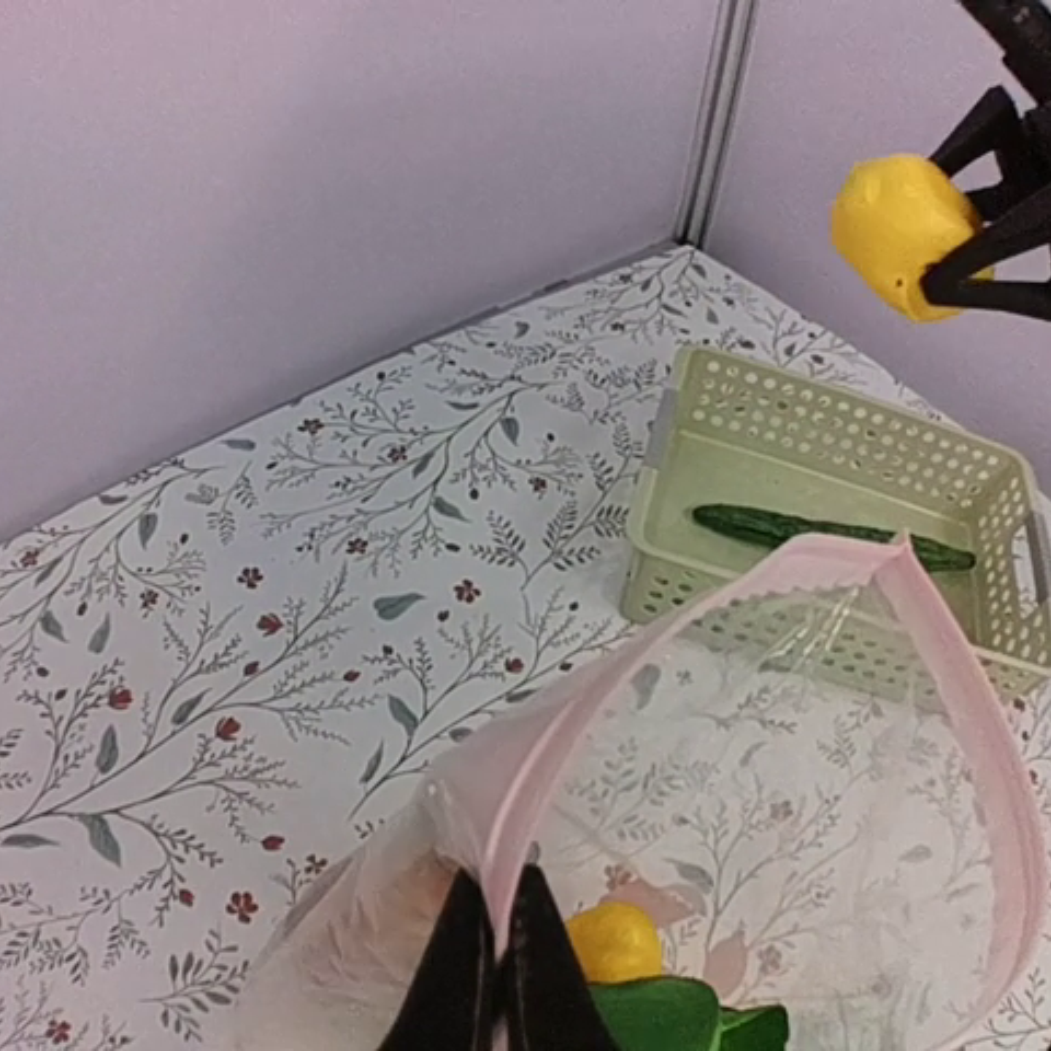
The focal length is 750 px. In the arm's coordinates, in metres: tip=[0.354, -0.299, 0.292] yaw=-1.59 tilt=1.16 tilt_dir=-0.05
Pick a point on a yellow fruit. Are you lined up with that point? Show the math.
Yellow fruit: pixel (901, 213)
Going straight down, the gripper lands at: (498, 893)
Offset right in the image ≈ 0.156 m
Offset up in the image ≈ 0.227 m
Image right, in the arm's axes = (cos(yaw), sin(yaw)) = (cos(-1.59), sin(-1.59)) = (-0.019, -1.000)
Image up, in the arm's axes = (-sin(yaw), cos(yaw)) = (1.000, -0.019)
Move = offset right × image right + offset up × image up = 0.156 × (-0.019, -1.000) + 0.227 × (1.000, -0.019) = (0.224, -0.160) m
Goal = tip + move = (0.354, -0.299) + (0.224, -0.160) = (0.578, -0.459) m
Length of the move = √(0.224² + (-0.160)²) = 0.275 m
Lined up (within 0.02 m)? 0.275 ≥ 0.02, so no
